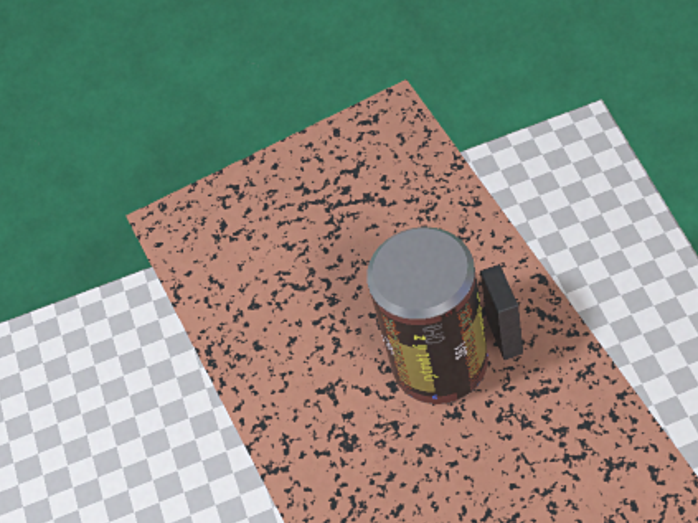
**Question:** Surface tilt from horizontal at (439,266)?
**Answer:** about 0°

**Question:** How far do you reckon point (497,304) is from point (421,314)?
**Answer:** about 8cm

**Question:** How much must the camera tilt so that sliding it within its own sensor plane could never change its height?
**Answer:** about 34°

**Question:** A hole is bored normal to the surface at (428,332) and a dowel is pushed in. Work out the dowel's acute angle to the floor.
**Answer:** about 0°

